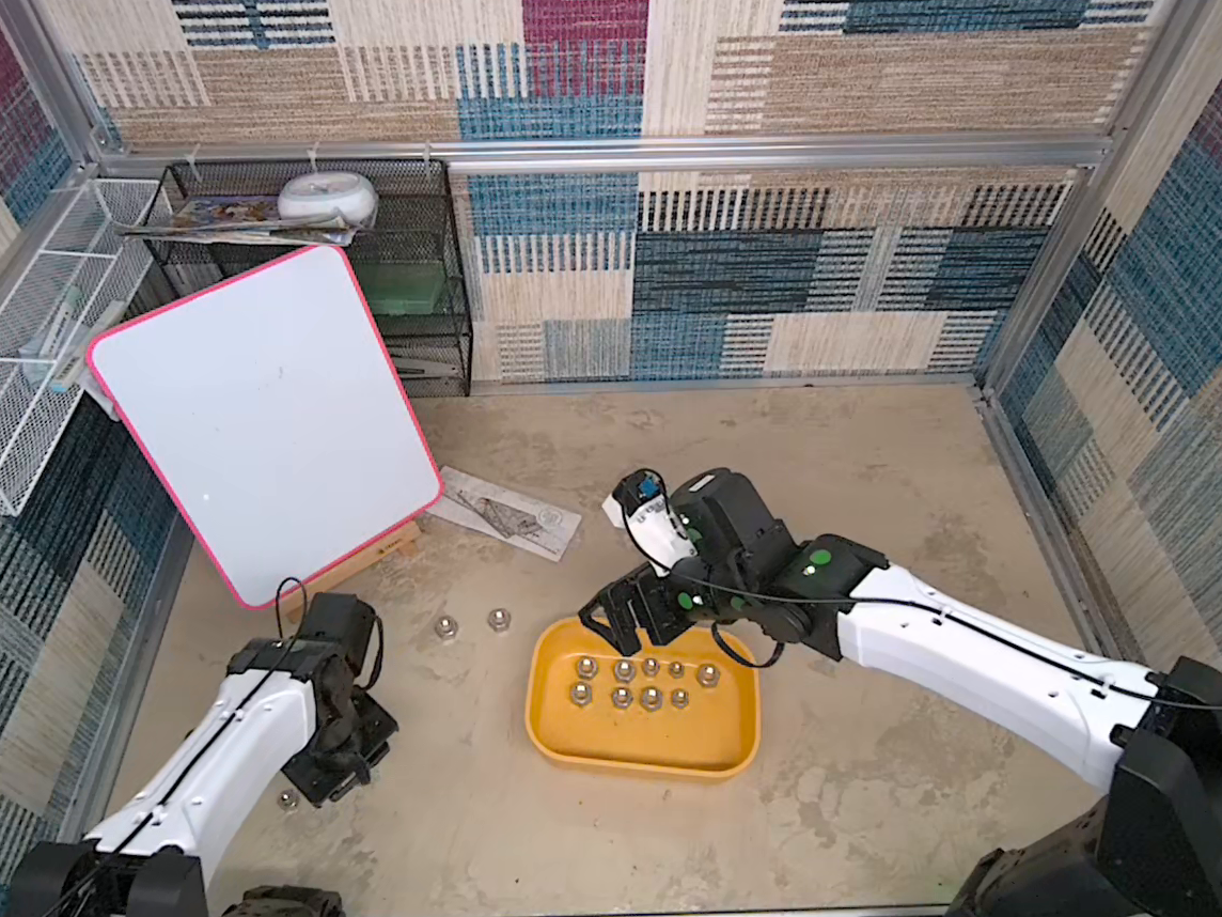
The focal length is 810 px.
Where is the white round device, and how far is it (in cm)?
(341, 198), 90.2 cm
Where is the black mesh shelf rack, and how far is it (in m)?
(226, 222), 0.927 m
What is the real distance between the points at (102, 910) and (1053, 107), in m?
1.160
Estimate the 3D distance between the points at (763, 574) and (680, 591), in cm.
9.6
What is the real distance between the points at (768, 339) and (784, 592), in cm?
70.6
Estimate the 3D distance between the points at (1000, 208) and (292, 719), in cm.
102.6
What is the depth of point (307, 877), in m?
0.805
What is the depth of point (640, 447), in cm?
116.7
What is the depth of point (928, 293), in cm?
115.4
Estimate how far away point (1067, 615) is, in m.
0.994
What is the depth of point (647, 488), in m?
0.721
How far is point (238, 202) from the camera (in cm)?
95.7
